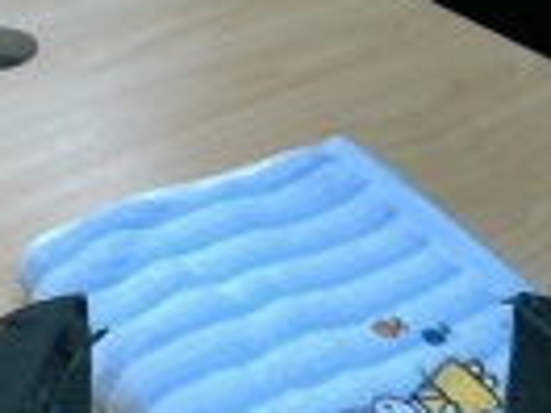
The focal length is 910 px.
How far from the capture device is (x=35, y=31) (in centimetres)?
48.6

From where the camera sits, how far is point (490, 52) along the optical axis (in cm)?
51.7

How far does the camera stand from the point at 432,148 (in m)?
0.43

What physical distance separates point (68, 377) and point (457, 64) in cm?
43.9

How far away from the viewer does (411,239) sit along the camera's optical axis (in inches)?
13.66

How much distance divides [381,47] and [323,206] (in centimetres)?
17.5

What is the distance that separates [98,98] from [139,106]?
2.1 cm

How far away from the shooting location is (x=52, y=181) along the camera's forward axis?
1.237 ft

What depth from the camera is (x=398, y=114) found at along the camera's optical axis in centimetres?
45.0

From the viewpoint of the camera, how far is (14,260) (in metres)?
0.33

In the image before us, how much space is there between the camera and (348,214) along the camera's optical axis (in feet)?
1.17

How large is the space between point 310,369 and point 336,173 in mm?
109

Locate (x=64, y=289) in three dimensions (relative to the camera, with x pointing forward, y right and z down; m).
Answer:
(0.299, -0.071, 0.028)

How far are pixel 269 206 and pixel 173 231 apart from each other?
0.141ft

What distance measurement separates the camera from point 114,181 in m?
0.38

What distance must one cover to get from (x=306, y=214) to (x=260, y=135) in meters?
0.08

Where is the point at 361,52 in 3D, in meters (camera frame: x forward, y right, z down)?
(0.501, 0.044, -0.081)

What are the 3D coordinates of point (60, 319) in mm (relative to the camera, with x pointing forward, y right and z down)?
(93, -23, 12)
